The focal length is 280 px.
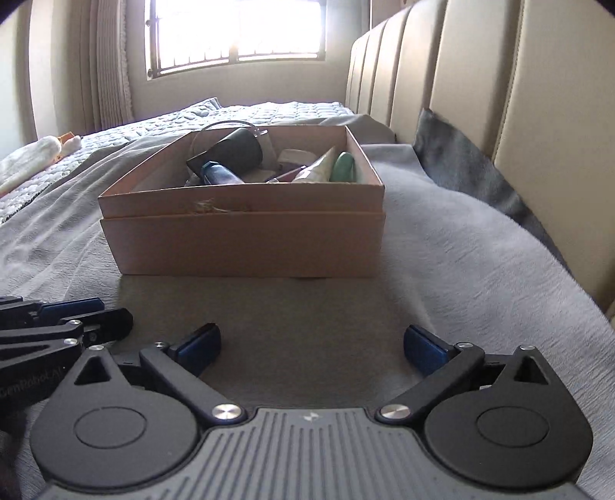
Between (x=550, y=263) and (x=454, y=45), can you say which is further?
(x=454, y=45)

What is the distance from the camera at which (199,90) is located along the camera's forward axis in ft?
5.942

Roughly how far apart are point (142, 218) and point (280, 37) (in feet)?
7.339

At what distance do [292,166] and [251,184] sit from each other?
15.1 cm

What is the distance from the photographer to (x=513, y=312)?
137 mm

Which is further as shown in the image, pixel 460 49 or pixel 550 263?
pixel 460 49

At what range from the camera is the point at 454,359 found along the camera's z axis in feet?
0.251

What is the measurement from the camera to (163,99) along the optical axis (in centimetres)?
179.9

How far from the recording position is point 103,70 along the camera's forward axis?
1438 mm

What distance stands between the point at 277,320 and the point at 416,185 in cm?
21.6

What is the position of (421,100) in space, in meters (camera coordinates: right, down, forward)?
(0.177, -0.257, 0.387)

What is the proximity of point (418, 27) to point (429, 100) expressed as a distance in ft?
0.552

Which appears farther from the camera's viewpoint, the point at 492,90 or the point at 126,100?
the point at 126,100

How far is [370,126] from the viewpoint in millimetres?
502

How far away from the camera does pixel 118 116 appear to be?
170.5cm

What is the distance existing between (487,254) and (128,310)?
25.2 centimetres

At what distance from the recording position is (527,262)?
0.492ft

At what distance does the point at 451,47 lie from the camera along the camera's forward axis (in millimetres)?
273

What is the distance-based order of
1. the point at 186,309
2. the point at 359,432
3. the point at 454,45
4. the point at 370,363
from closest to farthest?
the point at 359,432
the point at 370,363
the point at 186,309
the point at 454,45

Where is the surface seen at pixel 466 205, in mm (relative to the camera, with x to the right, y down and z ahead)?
(142, -49, 233)

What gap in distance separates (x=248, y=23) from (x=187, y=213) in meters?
2.285

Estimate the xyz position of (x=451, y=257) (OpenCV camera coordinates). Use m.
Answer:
(0.105, -0.001, 0.197)

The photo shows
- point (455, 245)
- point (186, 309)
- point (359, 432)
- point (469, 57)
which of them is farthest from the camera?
point (469, 57)
